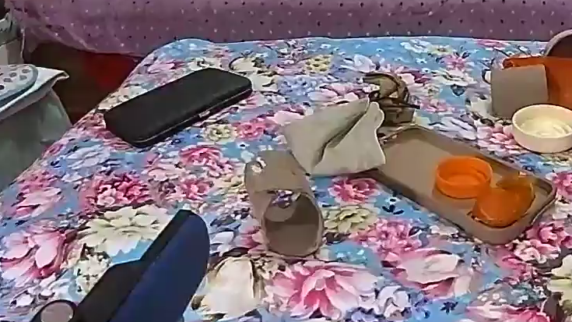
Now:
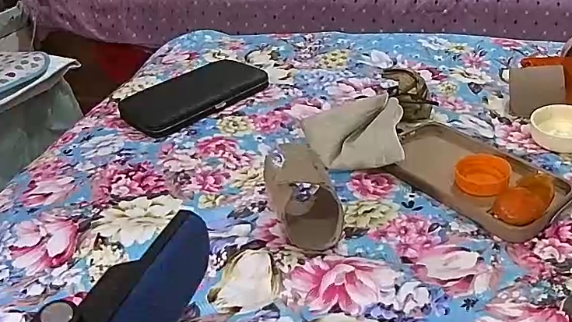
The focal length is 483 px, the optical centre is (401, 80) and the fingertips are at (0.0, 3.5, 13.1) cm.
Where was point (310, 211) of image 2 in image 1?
[291, 217]
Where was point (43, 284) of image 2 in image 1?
[32, 294]
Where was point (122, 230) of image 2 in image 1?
[108, 240]
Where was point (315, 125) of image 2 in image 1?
[297, 132]
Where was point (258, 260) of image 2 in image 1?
[240, 267]
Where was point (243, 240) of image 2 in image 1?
[226, 247]
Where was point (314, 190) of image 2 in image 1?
[295, 197]
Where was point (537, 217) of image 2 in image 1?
[517, 218]
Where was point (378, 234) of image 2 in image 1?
[359, 238]
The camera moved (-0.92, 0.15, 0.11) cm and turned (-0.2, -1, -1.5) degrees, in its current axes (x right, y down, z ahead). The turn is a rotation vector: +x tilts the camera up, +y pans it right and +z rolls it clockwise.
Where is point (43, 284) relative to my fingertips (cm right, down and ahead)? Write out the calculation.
In image 1: (32, 294)
Lens distortion: too large to triangulate
Depth: about 20.9 cm
Right of the camera: about -21.3 cm
Down from the camera: about 12.1 cm
From the fingertips = (right, down, depth) - fingertips = (-21.3, 12.1, 20.9) - (0.0, 3.5, 13.1) = (-21.3, 8.6, 7.8) cm
Between the fingers? no
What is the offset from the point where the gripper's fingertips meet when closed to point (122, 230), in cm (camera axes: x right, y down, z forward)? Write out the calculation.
In image 1: (108, 240)
Lens distortion: too large to triangulate
Depth: about 25.6 cm
Right of the camera: about -17.6 cm
Down from the camera: about 9.4 cm
From the fingertips = (right, down, depth) - fingertips = (-17.6, 9.4, 25.6) - (0.0, 3.5, 13.1) = (-17.6, 5.9, 12.5) cm
Between the fingers? no
